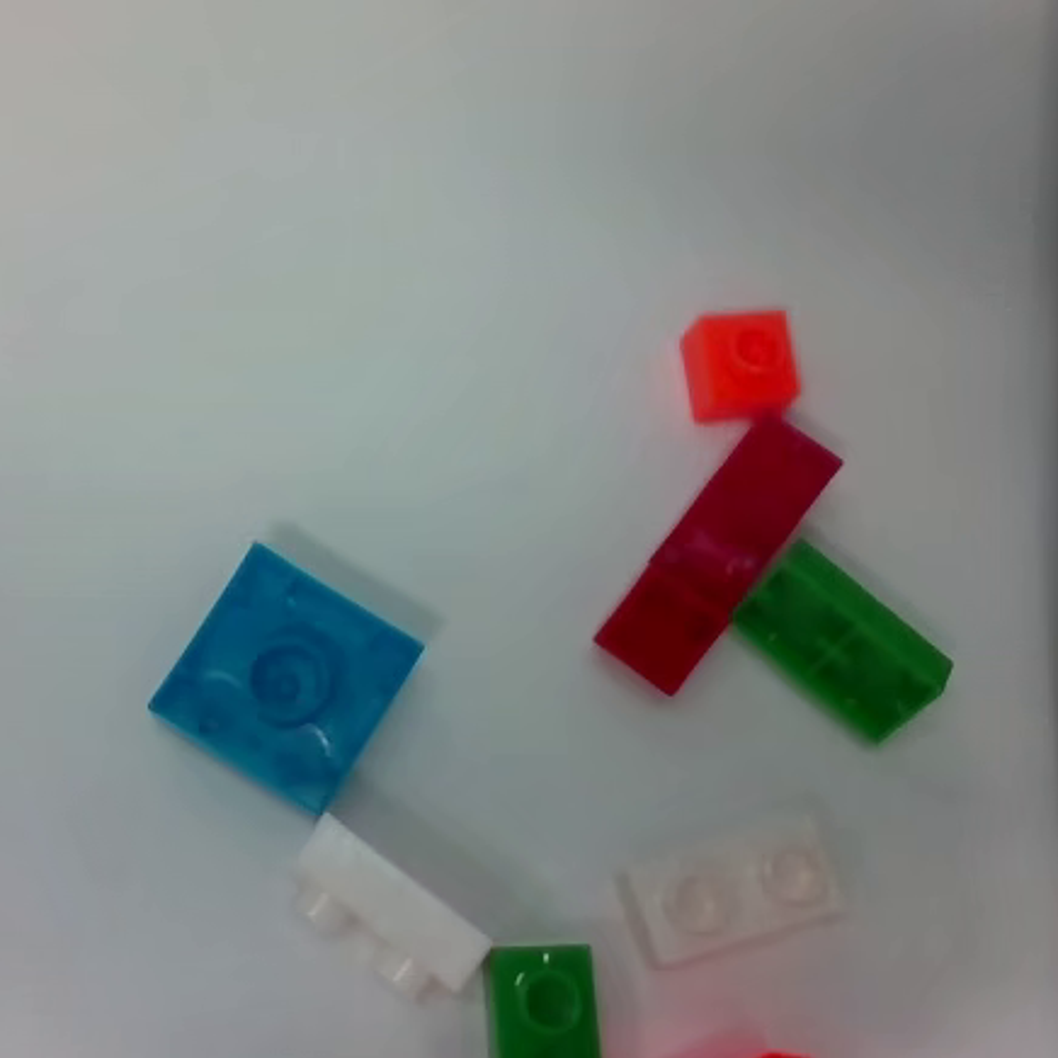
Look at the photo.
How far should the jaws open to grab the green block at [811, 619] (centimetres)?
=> My estimate is 1.8cm.
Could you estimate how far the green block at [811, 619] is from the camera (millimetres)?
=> 242mm.
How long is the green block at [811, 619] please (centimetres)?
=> Best guess, 3.1cm.
